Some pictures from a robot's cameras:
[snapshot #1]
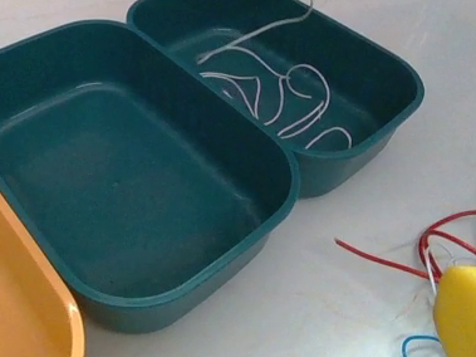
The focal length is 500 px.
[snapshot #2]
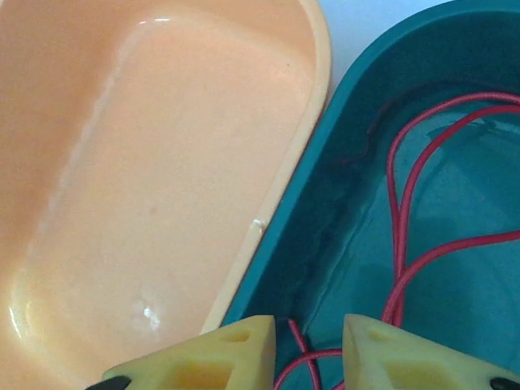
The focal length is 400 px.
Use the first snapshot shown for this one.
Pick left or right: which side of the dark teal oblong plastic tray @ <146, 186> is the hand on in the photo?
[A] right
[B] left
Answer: A
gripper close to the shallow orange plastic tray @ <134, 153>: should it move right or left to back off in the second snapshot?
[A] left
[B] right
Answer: B
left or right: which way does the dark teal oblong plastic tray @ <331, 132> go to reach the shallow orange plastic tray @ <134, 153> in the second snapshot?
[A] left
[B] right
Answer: A
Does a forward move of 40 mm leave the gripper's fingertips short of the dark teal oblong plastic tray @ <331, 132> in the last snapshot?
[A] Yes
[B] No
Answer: A
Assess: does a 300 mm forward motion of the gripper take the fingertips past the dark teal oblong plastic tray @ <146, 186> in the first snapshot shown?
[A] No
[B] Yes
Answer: B
